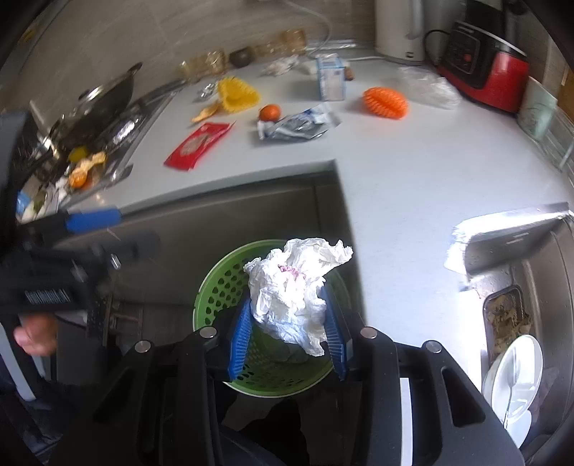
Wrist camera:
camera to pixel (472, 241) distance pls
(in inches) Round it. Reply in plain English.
Pixel (472, 241) appears at a camera distance of 7 in.
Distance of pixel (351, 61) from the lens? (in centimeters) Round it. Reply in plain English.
The camera is separated from pixel (351, 61) by 43 cm.
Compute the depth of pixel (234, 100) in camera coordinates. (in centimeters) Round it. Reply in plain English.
From the viewpoint of this photo, pixel (234, 100) is 35 cm away.
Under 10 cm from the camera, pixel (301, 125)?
no
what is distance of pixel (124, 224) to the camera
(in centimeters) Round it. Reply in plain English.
In camera coordinates, pixel (124, 224) has a depth of 37 cm.
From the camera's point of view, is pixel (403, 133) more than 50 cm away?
no
